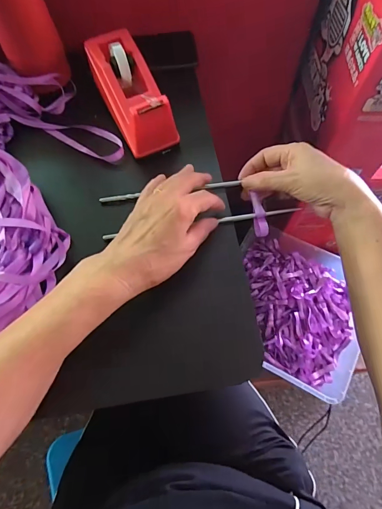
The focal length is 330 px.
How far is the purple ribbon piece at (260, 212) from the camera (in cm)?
38.3
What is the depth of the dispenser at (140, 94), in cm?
40.7
